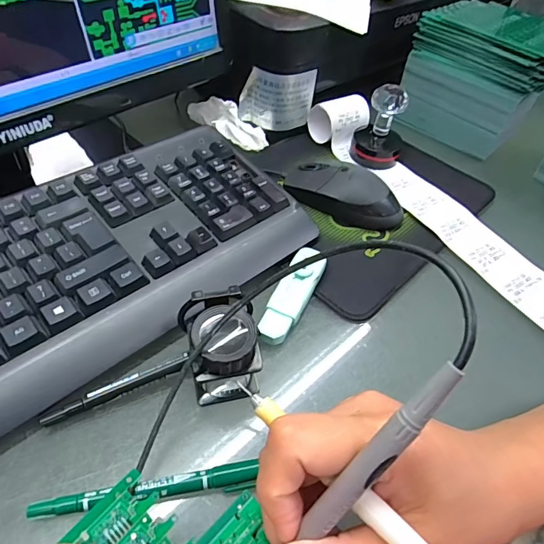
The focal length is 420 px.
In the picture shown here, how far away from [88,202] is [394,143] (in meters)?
0.32

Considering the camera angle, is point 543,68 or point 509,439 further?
point 543,68

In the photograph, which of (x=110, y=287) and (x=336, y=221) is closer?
(x=110, y=287)

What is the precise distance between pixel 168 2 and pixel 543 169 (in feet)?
1.33

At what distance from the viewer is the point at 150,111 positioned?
0.54m

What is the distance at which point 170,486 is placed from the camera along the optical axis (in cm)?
22.6

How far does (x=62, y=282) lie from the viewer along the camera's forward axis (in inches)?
11.05

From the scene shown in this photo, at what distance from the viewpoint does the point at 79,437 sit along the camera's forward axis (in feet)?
0.82

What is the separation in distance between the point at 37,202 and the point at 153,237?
88 mm

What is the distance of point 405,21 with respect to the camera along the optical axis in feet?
1.55

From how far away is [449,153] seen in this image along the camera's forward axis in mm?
496

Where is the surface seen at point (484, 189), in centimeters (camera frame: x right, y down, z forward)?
(21.8, -8.5, 43.7)

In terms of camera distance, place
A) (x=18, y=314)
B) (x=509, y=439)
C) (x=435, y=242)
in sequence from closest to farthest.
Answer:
(x=509, y=439), (x=18, y=314), (x=435, y=242)

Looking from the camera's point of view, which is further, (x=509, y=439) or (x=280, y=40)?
(x=280, y=40)

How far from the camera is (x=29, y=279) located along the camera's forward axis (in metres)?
0.28

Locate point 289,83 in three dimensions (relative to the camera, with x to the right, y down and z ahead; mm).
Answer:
(17, -190, 428)

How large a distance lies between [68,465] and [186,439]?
66 mm

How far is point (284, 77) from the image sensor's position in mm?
424

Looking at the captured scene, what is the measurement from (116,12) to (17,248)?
7.81 inches

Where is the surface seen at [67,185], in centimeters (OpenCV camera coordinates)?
(-16.0, -6.8, 33.2)

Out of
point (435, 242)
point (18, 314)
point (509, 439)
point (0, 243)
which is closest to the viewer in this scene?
point (509, 439)

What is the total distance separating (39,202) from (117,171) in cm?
6.4

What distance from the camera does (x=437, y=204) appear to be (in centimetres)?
41.4
